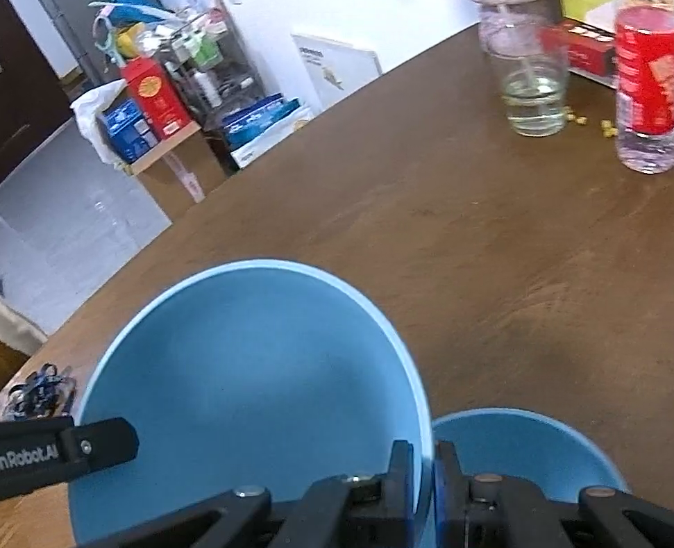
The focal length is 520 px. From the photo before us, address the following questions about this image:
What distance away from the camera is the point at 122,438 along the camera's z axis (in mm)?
168

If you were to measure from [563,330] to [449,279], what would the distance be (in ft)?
0.357

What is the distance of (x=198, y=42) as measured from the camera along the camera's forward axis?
171.3cm

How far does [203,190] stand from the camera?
79.62 inches

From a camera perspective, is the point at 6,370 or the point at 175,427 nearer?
the point at 175,427

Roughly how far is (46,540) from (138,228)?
199.9 cm

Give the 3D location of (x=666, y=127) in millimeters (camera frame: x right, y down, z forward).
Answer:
(284, -140, 377)

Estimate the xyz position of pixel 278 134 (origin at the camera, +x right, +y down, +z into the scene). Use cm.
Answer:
(-20.0, -45.9, 165.8)

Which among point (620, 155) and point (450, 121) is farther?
point (450, 121)

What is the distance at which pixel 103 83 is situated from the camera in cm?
256.0

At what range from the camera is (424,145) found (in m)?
0.564

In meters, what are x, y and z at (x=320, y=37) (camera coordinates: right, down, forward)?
(-0.065, -0.650, 1.317)

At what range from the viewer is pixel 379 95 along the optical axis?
679mm

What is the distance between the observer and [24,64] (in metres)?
3.609

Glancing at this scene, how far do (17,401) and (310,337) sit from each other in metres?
0.534

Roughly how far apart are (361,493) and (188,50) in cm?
193.6

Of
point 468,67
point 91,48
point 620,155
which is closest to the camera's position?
point 620,155

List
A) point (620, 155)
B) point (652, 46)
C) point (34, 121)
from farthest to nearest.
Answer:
point (34, 121)
point (620, 155)
point (652, 46)

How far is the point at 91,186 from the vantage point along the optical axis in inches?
113.28

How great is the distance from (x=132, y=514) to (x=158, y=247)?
1.661 ft

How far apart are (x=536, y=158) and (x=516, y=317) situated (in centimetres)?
19.8

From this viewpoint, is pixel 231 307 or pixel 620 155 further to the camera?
pixel 620 155

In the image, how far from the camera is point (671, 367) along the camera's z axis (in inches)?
11.96
